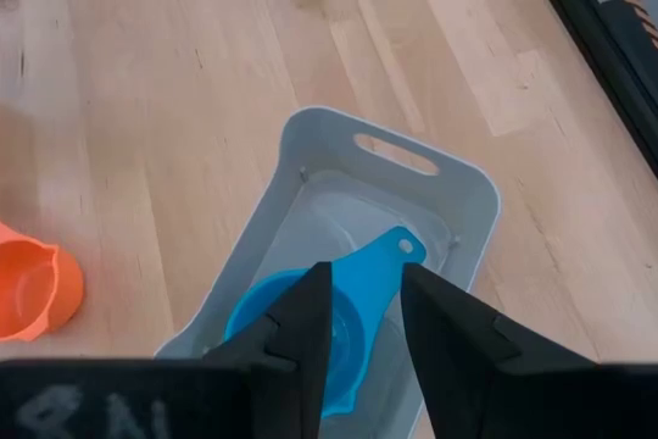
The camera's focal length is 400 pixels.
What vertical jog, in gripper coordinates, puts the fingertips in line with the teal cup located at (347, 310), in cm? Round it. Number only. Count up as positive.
-8
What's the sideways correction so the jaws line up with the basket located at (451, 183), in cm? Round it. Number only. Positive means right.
+7
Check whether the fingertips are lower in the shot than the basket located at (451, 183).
yes
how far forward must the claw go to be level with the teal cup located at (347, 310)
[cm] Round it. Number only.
11
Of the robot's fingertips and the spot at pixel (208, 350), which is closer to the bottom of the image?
the spot at pixel (208, 350)
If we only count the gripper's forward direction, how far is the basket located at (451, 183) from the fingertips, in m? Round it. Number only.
0.15
